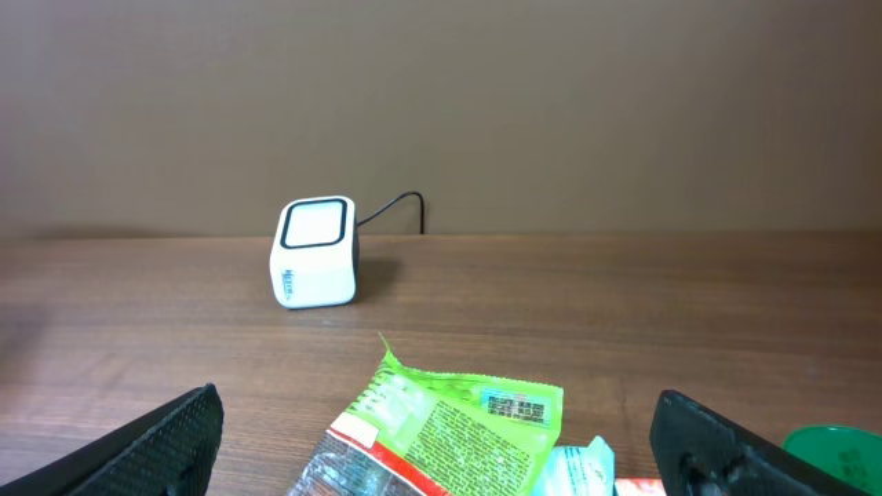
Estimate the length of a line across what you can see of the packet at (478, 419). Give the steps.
Real size ~ 13.2 cm
Edge pixels: (336, 419), (561, 419)
Size in the image = 561 - 336 = 225 px
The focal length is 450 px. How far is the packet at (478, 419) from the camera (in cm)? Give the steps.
Depth = focal length * real size / size in the image = 450 * 13.2 / 225 = 26.4 cm
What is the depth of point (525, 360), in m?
0.390
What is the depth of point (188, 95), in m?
0.612
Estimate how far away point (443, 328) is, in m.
0.441
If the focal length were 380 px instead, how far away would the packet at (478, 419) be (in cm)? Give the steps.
Depth = focal length * real size / size in the image = 380 * 13.2 / 225 = 22.3 cm
